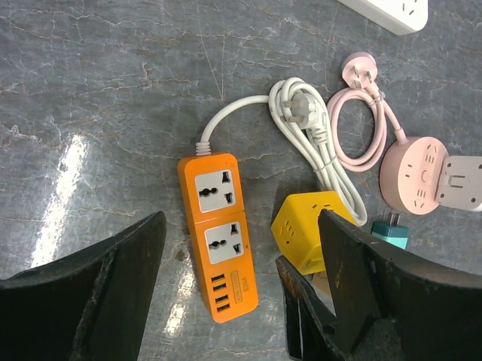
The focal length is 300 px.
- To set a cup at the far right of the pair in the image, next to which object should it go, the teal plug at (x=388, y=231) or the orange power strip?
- the teal plug
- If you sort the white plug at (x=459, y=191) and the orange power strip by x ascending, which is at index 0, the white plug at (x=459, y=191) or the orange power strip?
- the orange power strip
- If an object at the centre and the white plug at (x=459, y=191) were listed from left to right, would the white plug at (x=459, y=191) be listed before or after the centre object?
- after
